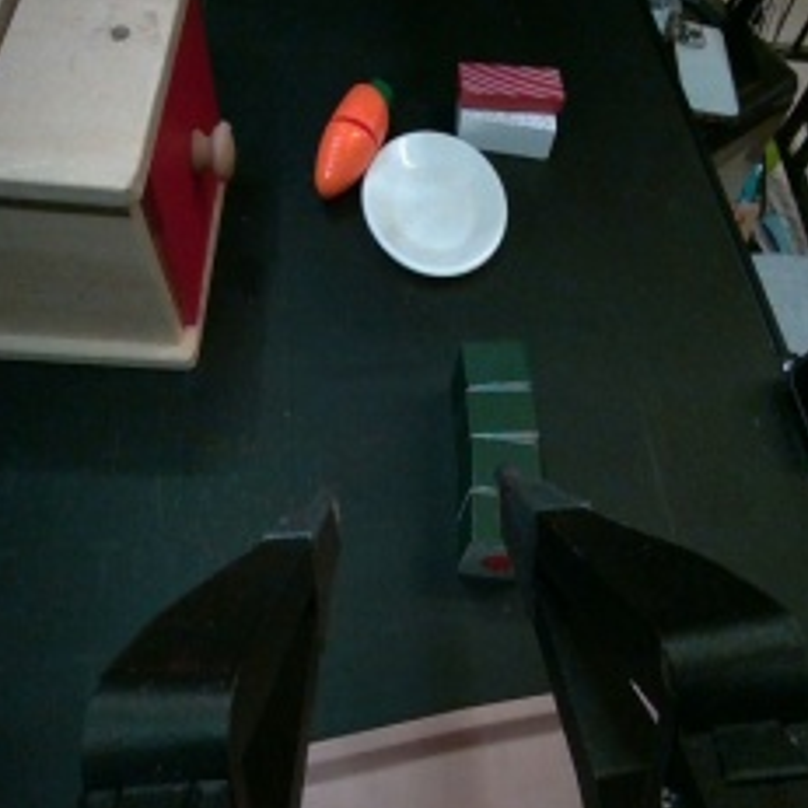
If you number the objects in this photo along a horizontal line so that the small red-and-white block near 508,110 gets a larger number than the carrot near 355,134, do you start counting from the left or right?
left
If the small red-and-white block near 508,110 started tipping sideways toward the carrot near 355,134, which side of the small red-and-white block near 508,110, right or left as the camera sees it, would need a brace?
left
